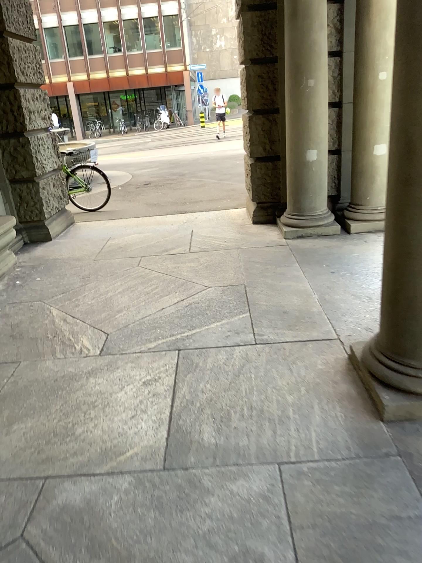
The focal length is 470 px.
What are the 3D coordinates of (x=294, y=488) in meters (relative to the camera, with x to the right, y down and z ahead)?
(0.33, 0.83, 1.83)

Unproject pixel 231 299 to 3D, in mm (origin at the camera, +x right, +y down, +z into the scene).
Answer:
(158, 180, 3553)

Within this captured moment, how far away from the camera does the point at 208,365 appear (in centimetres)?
272

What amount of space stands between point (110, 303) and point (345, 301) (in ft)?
5.84

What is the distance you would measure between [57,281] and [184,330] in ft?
5.47

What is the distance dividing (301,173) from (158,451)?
3529mm

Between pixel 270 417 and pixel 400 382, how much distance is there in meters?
0.62

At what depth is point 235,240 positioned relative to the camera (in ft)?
16.1

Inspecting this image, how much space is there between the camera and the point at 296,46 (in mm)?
4469

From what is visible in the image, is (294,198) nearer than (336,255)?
No

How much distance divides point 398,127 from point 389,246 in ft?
1.67

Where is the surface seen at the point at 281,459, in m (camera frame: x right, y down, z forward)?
(0.30, 0.78, 1.97)

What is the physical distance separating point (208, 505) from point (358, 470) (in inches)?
24.3

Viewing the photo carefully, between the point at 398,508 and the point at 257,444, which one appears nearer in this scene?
the point at 398,508

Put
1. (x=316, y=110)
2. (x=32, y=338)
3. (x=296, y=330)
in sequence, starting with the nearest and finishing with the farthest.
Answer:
(x=296, y=330) → (x=32, y=338) → (x=316, y=110)

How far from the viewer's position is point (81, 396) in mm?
2523

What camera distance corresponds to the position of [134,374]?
2695mm

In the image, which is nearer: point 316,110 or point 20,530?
point 20,530

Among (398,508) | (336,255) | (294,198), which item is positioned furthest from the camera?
(294,198)

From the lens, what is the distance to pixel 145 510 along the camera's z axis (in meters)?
1.79

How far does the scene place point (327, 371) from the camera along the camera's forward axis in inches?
100

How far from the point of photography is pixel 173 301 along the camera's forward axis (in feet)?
11.8

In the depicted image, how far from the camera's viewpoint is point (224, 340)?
9.77 feet
